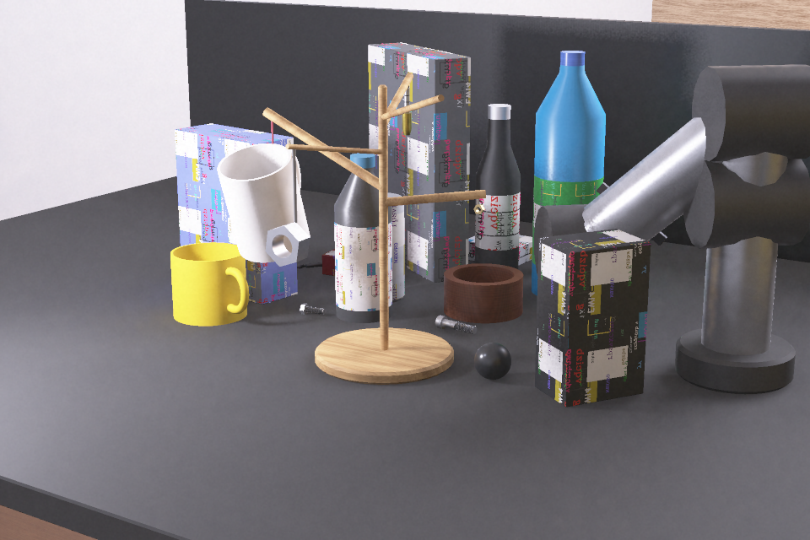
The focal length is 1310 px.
Query: Tell me if the bolt located at <311, 310> is nearer to the camera than 3m.
Result: Yes.
Query: Tell me if the ball located at <493, 360> is nearer to the camera than 2m.
Result: Yes.
Query: Tell me if the mug located at <260, 196> is nearer to the camera than 2m.
Result: Yes.
Query: Tell me if the plug located at <407, 116> is nearer to the camera than 0.8m.
Result: No.
Query: Tell me if the spot at pixel <620, 204> is nearer to the camera than 2m.
Result: Yes.
